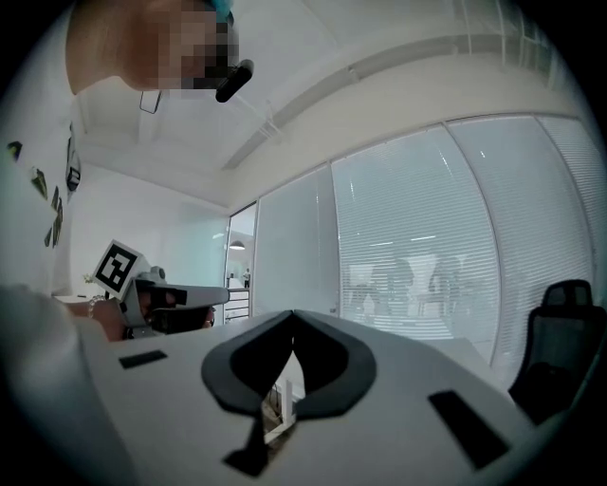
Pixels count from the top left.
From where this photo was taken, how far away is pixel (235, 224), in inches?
roughly 98.4 inches
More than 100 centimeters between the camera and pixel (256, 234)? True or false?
true
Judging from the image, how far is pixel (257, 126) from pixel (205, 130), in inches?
roughly 36.1 inches
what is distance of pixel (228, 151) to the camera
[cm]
roughly 230.8 centimeters
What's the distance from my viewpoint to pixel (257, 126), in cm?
roughly 194.9 centimeters
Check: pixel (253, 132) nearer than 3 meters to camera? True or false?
true
